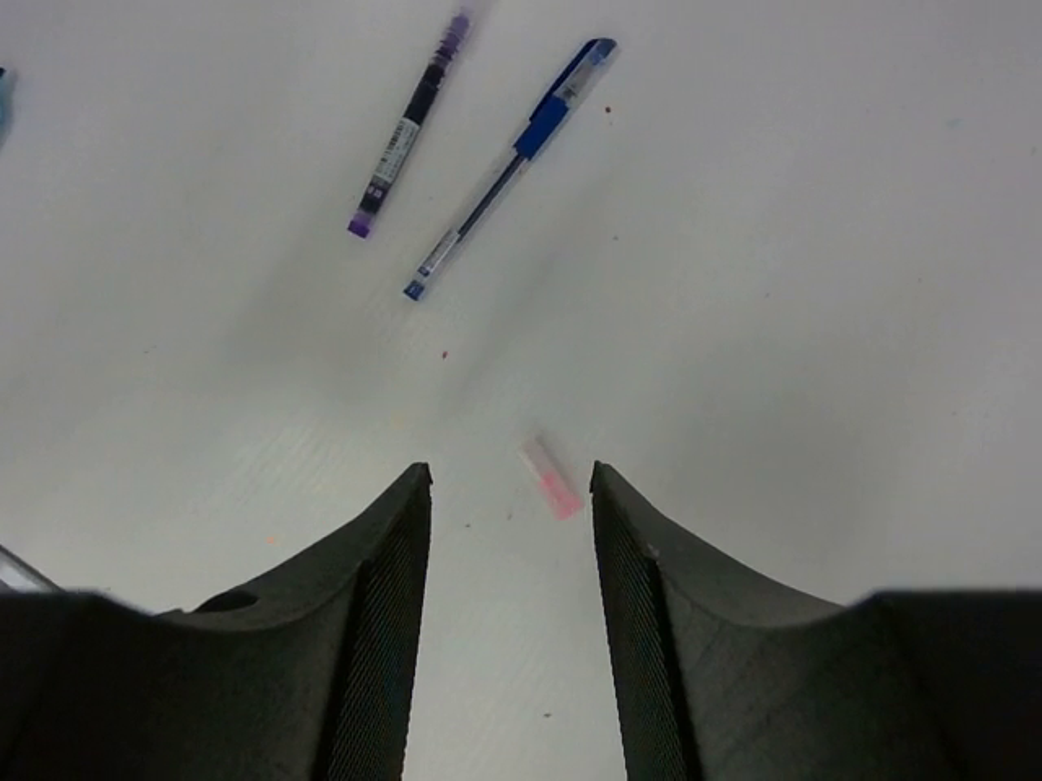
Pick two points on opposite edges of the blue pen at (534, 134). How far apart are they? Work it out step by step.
Real size ~ 14.8 cm
Endpoints: (412, 298), (607, 39)
Size in pixels = sqrt((607 - 412)**2 + (298 - 39)**2) = 324 px
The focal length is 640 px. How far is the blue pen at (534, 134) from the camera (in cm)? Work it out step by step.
Depth = focal length * real size / size in pixels = 640 * 14.8 / 324 = 29.2 cm
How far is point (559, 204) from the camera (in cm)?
29.7
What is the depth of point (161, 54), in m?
0.305
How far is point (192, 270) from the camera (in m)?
0.307
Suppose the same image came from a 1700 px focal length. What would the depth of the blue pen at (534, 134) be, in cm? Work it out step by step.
Depth = focal length * real size / size in pixels = 1700 * 14.8 / 324 = 77.7 cm
